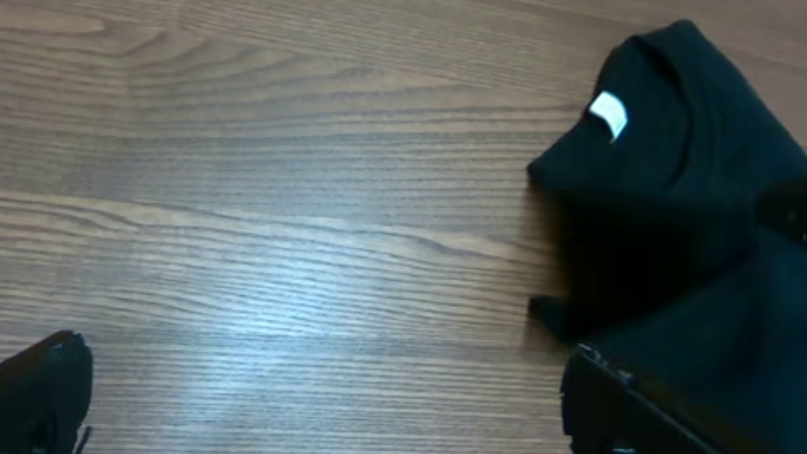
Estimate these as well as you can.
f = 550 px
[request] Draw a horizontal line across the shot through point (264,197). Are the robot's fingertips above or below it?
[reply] Below.
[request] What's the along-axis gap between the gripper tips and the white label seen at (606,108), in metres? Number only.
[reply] 0.346
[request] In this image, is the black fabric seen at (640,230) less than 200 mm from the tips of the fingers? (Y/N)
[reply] N.
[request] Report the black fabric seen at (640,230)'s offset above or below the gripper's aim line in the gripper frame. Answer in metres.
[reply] down by 0.149
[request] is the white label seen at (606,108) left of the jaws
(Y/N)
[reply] N.
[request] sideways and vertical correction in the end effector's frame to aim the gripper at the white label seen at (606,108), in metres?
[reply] right by 0.223 and down by 0.075
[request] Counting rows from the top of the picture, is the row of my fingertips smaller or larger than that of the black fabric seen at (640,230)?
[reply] Larger.
